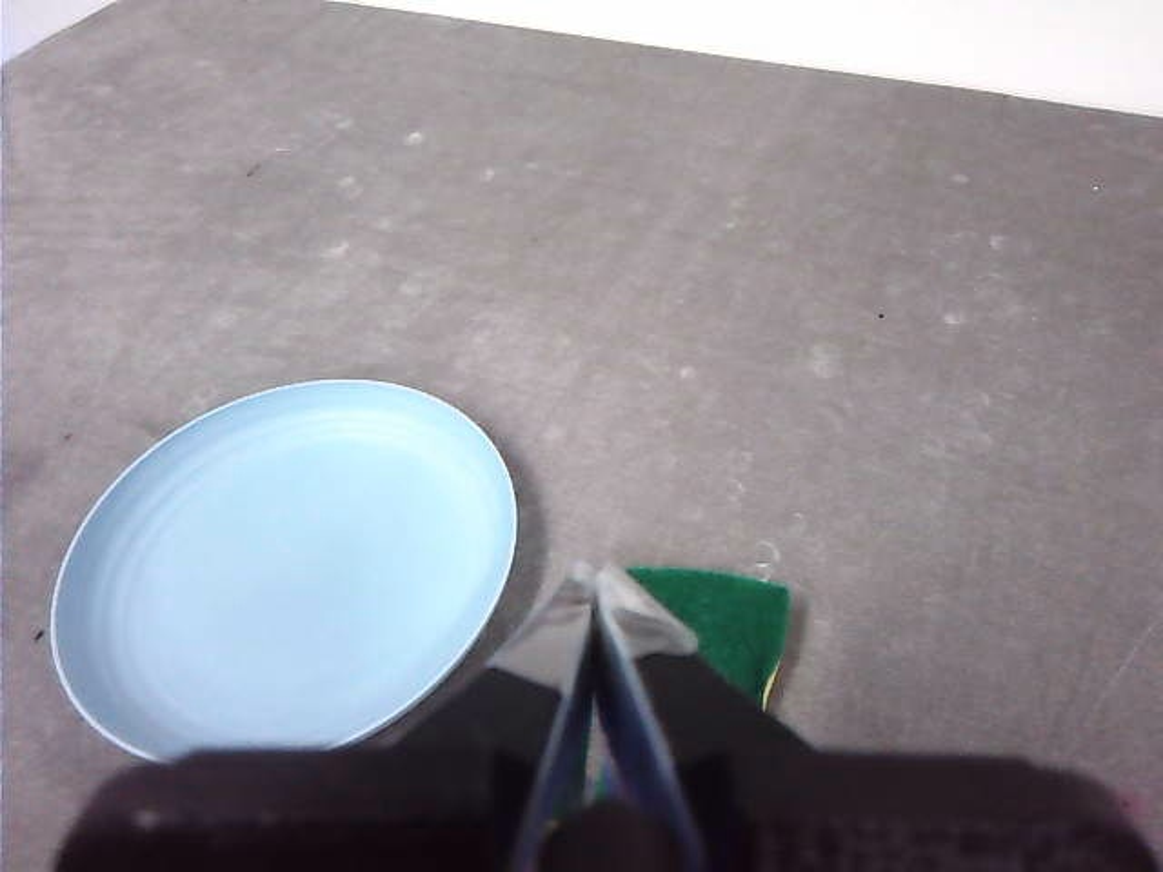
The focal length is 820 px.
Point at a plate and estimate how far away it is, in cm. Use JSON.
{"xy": [282, 565], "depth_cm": 37.1}
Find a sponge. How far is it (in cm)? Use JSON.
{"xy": [725, 624], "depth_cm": 31.7}
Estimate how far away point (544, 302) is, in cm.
49.2
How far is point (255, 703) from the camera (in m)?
0.329
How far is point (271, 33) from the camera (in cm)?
73.8
